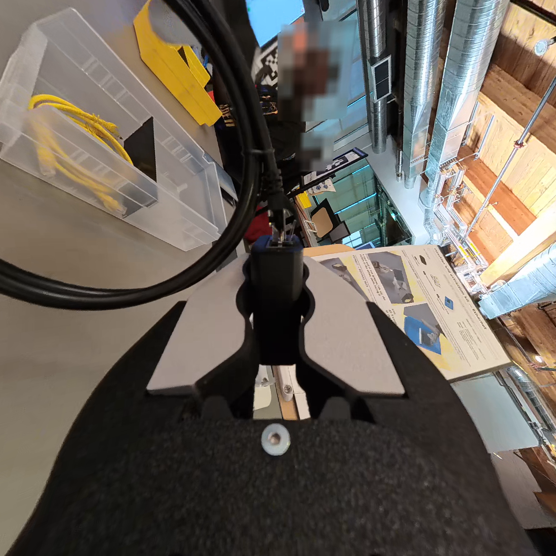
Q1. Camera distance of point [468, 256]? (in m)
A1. 4.229 metres.

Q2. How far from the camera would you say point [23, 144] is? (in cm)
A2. 24.1 centimetres.

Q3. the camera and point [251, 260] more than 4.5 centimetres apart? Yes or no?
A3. Yes.

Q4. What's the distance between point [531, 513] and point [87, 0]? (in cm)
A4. 849.5 centimetres.

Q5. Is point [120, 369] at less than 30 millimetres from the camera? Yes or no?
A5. No.

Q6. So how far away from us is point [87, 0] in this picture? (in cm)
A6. 55.6 centimetres.

